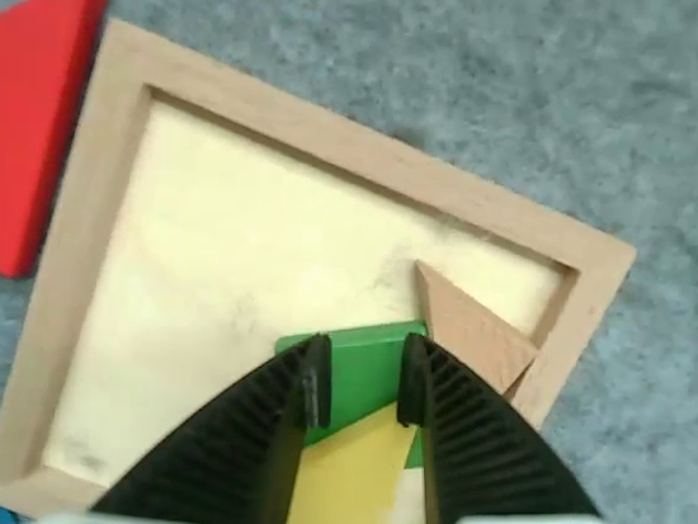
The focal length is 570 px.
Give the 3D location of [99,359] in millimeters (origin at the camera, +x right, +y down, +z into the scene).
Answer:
(-61, 24, 144)

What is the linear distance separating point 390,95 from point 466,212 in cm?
3.1

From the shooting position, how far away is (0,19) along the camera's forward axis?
0.117 meters

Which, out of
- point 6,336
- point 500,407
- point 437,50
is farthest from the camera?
point 6,336

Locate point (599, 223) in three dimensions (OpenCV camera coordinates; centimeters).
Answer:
(5.8, -0.9, 13.2)

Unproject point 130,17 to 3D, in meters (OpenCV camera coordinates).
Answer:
(-0.047, -0.053, 0.124)

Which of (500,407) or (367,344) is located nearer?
(500,407)

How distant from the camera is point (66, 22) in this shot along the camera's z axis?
0.117 meters

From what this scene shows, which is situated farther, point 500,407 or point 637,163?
point 637,163

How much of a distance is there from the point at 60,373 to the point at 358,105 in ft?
0.317

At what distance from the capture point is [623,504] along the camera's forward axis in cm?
15.1

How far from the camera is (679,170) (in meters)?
0.128

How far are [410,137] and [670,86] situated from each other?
0.190ft

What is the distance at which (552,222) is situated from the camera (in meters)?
0.123

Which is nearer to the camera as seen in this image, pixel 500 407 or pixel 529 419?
pixel 500 407

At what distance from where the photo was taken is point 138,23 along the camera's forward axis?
0.124 m

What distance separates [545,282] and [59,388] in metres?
0.121

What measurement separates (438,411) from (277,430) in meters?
0.028

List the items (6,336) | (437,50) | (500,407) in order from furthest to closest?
(6,336)
(437,50)
(500,407)

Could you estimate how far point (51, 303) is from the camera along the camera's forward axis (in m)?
0.134

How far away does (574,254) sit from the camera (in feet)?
0.409

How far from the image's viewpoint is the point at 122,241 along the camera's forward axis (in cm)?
13.5
